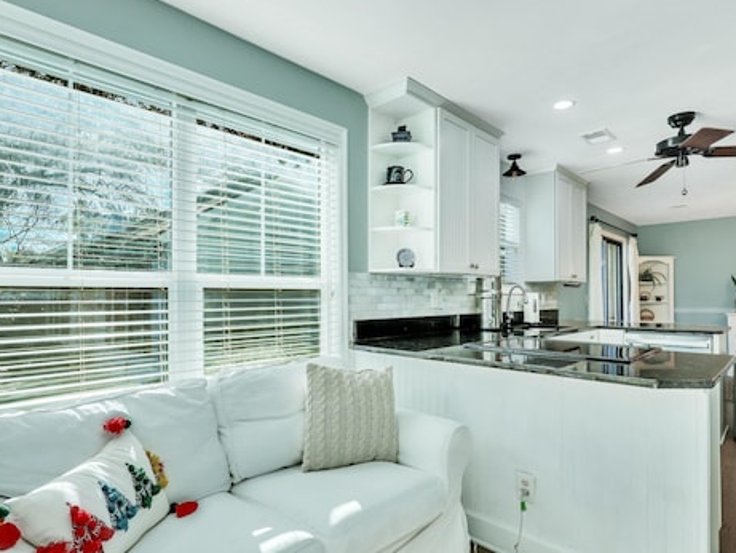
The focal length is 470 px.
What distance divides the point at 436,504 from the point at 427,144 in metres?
2.22

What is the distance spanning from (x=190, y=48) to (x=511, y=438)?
2.38 metres

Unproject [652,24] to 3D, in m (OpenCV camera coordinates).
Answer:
(1.33, -1.17, 2.30)

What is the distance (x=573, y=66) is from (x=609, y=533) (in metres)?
2.35

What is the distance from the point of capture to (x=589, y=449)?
1944 mm

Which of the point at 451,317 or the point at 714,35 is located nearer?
the point at 714,35

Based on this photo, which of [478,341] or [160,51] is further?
[478,341]

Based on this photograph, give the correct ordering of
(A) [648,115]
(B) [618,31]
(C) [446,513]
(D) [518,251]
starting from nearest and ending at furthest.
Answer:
(C) [446,513], (B) [618,31], (A) [648,115], (D) [518,251]

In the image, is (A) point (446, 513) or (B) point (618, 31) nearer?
(A) point (446, 513)

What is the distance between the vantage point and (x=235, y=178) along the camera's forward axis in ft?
7.93

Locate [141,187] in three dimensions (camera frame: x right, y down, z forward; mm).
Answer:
(-1011, -392, 2051)

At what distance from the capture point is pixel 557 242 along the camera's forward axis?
4.58 m

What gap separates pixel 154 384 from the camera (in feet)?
6.75

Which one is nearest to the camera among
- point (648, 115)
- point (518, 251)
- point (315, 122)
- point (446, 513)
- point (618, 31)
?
point (446, 513)

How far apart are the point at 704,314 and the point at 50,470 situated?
8994 millimetres

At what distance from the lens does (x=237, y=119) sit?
2.44 meters

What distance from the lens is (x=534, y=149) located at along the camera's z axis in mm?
4130

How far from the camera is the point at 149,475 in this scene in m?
1.46

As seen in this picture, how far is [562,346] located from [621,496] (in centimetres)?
96

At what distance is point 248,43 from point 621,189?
469cm

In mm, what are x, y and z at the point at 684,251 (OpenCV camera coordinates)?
(5117, -387, 7843)

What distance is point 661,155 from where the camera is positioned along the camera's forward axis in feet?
11.3

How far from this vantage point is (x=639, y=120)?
350 cm
